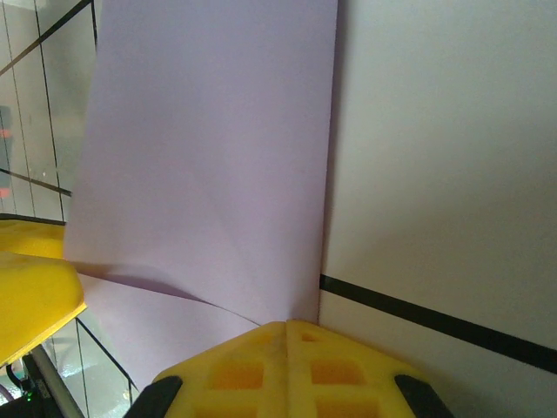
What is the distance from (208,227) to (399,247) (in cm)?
6.5

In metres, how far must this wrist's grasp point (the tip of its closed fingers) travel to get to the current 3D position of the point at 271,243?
0.026

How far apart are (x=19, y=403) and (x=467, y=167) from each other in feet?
1.774

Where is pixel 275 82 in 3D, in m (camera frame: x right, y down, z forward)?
(-0.001, -0.033, 0.086)

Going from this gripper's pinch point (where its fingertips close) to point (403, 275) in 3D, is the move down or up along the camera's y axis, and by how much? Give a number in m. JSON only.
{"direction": "up", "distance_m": 0.022}

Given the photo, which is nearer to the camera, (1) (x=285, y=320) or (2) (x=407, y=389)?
(2) (x=407, y=389)

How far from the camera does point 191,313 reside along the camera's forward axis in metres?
0.129

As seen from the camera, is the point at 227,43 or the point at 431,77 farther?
the point at 227,43

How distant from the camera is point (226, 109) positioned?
100mm

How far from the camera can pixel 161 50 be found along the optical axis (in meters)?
0.119

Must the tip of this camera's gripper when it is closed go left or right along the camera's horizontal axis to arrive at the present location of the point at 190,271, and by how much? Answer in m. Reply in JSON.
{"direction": "left", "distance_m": 0.034}

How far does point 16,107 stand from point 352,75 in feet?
1.162

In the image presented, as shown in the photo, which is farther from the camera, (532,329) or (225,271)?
(225,271)

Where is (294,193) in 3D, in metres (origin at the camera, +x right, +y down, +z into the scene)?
(0.004, -0.005, 0.087)

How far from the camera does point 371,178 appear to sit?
0.072 m

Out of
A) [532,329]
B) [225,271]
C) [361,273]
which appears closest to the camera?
[532,329]

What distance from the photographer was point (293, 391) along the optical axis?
2.31 inches

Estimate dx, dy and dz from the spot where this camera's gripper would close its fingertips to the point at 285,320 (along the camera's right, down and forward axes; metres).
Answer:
(0.000, -0.004, 0.003)

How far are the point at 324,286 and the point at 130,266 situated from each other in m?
0.099

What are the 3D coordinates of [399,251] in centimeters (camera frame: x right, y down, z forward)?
(2.5, 0.8, 7.0)

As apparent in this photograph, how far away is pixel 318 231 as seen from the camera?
0.084 metres

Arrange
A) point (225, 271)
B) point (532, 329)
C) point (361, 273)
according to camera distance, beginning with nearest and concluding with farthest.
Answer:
point (532, 329) → point (361, 273) → point (225, 271)

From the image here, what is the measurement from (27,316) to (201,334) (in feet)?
0.178

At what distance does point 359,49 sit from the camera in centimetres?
6.9

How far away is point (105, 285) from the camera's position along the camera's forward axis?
147mm

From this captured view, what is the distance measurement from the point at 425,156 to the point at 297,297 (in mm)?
49

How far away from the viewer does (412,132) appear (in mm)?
64
